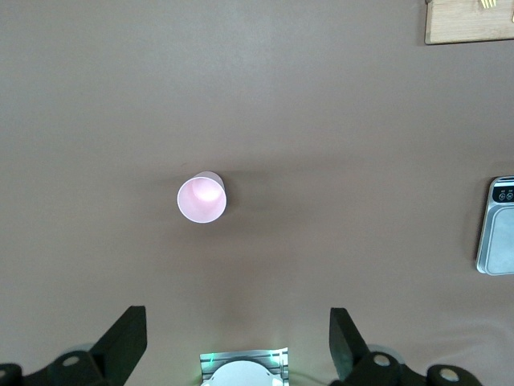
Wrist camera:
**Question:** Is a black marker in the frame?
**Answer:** No.

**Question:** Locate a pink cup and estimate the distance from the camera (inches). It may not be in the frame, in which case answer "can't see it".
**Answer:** x=201, y=198, 21.7 inches

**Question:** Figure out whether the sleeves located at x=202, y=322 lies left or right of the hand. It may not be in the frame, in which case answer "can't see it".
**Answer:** can't see it

